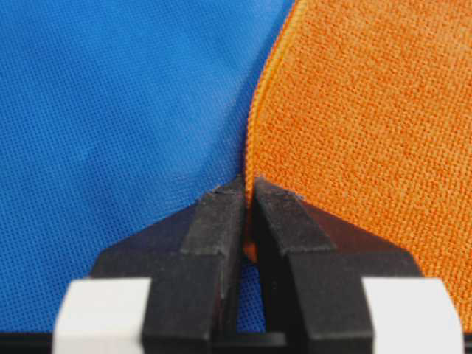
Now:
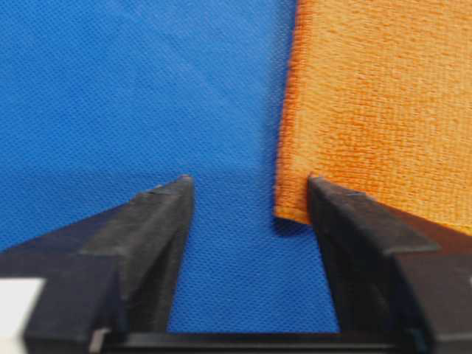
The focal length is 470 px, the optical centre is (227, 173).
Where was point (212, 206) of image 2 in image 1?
out of view
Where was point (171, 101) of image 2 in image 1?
out of view
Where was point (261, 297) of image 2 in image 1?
out of view
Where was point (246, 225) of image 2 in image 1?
out of view
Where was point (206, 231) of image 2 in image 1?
out of view
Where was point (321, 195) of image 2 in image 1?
on the gripper
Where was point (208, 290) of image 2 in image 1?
out of view
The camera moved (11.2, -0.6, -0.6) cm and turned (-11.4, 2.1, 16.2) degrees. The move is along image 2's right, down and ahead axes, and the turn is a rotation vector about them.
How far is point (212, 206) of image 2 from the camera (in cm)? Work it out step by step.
Same point in image 1: out of view, so can't triangulate
Estimated depth: about 16.7 cm
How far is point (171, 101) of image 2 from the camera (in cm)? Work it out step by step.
Same point in image 1: out of view, so can't triangulate
Estimated depth: about 17.0 cm
